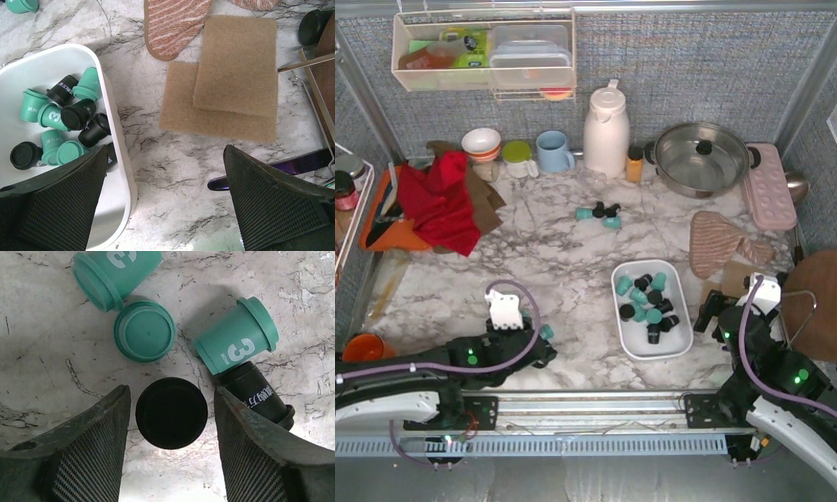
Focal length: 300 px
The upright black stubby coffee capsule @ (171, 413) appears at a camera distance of 0.146 m.
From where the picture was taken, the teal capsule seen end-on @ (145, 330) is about 0.140 m away.
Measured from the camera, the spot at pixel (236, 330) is 0.156 m away.
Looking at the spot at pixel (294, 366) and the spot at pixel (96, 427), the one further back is the spot at pixel (294, 366).
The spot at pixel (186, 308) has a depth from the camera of 0.181 m.
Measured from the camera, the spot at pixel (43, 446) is 0.077 m away.
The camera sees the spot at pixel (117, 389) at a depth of 0.137 m.
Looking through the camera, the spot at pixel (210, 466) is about 0.195 m away.
